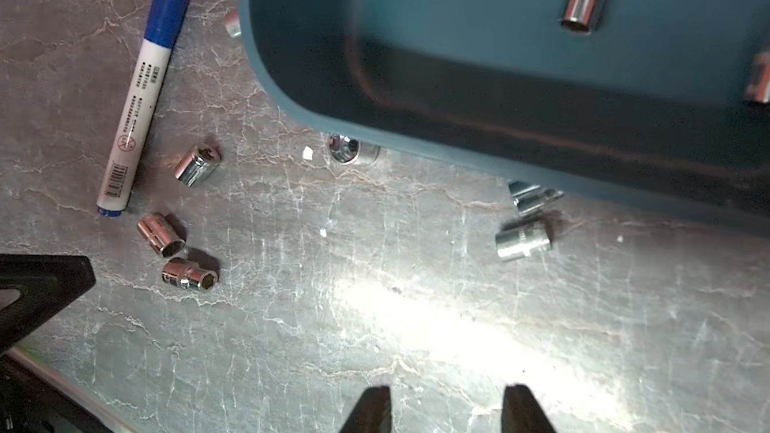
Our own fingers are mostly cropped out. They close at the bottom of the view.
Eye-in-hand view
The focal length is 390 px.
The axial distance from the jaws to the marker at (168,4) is 195 mm.
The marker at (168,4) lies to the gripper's left.
